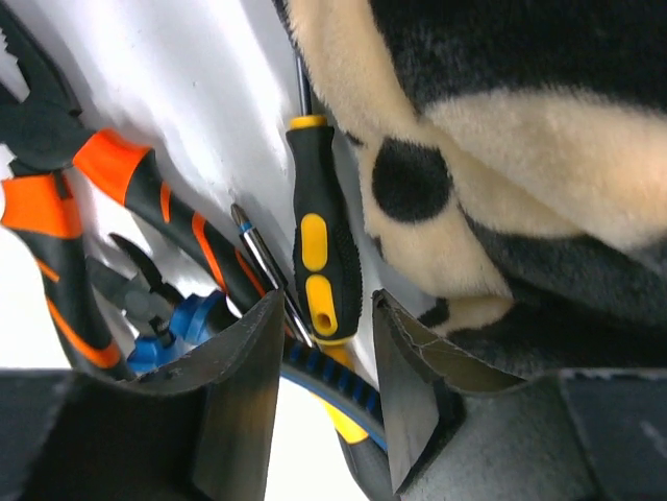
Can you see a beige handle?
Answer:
No.
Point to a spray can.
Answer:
No spray can in view, so I can't say.
Checking: how far is the yellow-black screwdriver handle at x=321, y=245 from my camera right now?
Answer:
Approximately 173mm.
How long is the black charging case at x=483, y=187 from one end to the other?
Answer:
This photo doesn't show any black charging case.
